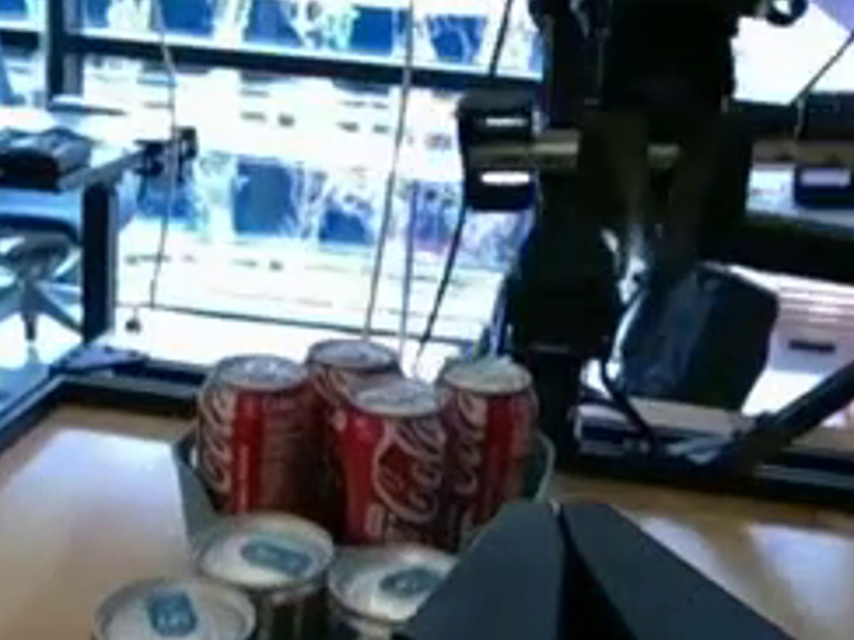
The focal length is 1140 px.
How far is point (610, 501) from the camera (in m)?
0.839
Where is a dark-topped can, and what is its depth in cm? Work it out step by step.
Location: (257, 396)
Endpoints: (197, 435), (316, 435)
Span in the image = 316 − 197 = 119 px
True span ≈ 6.4 cm
Distance from the camera = focal length × true span ÷ span in the image = 1140 × 6.4 ÷ 119 = 61.3 cm
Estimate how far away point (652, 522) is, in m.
0.815
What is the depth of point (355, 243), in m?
3.831
